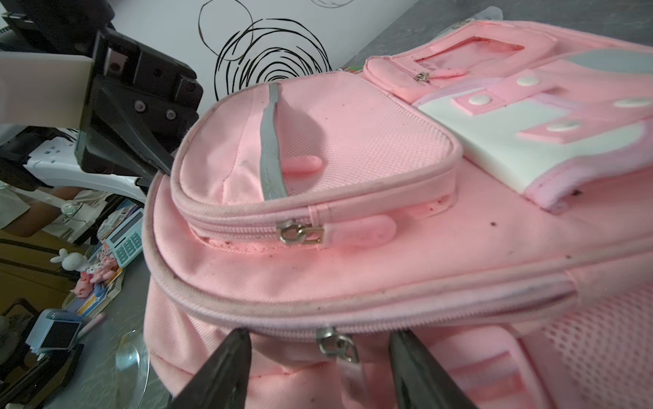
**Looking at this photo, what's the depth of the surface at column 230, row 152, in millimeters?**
That's 141 mm.

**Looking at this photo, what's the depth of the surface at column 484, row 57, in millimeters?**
That's 236 mm.

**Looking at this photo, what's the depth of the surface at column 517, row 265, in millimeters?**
That's 80 mm.

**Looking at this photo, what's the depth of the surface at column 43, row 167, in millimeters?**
That's 341 mm.

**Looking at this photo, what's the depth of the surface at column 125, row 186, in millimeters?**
That's 345 mm.

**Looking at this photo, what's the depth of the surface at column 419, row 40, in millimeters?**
That's 473 mm.

